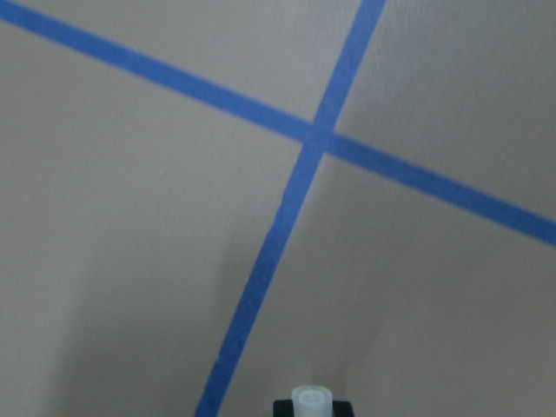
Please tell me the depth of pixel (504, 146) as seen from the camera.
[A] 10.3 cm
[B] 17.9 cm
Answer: B
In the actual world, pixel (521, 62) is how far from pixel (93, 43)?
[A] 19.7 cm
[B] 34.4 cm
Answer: A
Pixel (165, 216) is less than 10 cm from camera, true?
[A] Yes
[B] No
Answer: B
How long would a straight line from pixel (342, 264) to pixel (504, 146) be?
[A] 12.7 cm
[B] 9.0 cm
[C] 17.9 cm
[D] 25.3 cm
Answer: B
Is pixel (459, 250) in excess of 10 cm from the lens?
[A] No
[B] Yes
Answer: B
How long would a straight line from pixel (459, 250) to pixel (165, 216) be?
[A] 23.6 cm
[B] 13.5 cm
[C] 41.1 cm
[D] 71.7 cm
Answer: B
